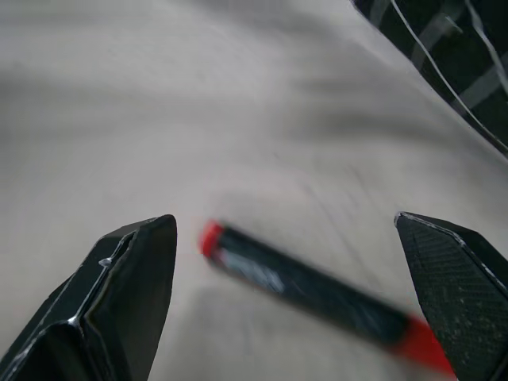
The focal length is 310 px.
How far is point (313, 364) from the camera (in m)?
0.120
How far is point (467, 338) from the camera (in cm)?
6.7
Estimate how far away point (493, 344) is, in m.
0.060
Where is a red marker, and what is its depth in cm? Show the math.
Location: (309, 290)
Opposite edges: (320, 317), (338, 280)
Span in the image = √((338 − 320)² + (317 − 280)²) = 41 px
Actual span ≈ 1.6 cm
Distance from the camera = focal length × actual span / span in the image = 310 × 1.6 / 41 = 12.1 cm
